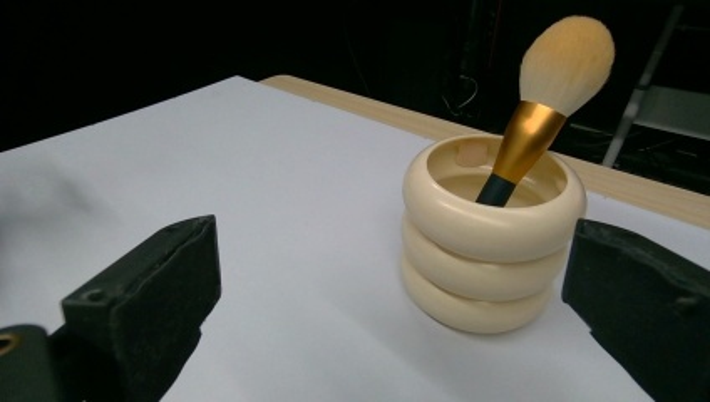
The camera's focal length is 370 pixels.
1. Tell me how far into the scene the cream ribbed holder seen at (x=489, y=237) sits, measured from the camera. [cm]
18.3 cm
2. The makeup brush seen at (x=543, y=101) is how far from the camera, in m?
0.203 m
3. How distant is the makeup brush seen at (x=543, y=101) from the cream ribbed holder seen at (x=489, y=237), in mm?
85 mm
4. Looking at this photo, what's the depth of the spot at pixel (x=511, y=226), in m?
0.180 m
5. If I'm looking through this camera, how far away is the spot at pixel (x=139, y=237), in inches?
12.8 in
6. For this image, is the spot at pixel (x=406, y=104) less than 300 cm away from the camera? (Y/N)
Y
